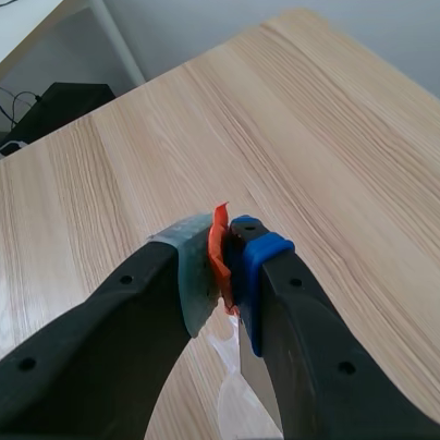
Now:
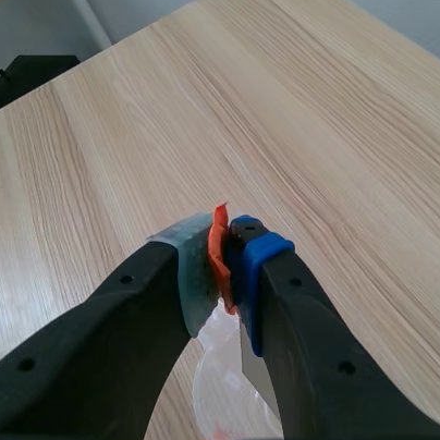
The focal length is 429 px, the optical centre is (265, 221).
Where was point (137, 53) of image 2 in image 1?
[170, 91]
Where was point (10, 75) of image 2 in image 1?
[46, 101]
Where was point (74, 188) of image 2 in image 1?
[109, 215]
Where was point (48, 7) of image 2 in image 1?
[85, 40]
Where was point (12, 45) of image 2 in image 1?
[50, 74]
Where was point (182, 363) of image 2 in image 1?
[203, 379]
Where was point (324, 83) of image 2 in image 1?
[342, 126]
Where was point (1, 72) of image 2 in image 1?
[38, 98]
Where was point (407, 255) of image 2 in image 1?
[415, 290]
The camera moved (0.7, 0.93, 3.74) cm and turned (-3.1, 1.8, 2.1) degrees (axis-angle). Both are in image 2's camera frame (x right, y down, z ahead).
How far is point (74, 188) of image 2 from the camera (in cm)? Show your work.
In image 1: (109, 215)
Lens distortion: small
Without the rotation = (109, 215) rotated by (3.1, -1.8, -2.1) degrees = (93, 198)
Disparity in x = 93 - 74 = 19 px
Pixels from centre = 93 - 265 = -172 px
Depth = (focal length * move right - pixels from centre * move ahead) / disparity = (429 * 0.7 - (-172) * 3.74) / 19 = (300.3 - (-643.28)) / 19 = 943.58 / 19 = 49.7 cm
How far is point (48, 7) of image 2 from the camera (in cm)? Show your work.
In image 1: (85, 40)
Lens distortion: small
Without the rotation = (85, 40) rotated by (3.1, -1.8, -2.1) degrees = (57, 16)
Disparity in x = 57 - 48 = 9 px, too small to triangulate
Depth by eye ~ 103.7 cm
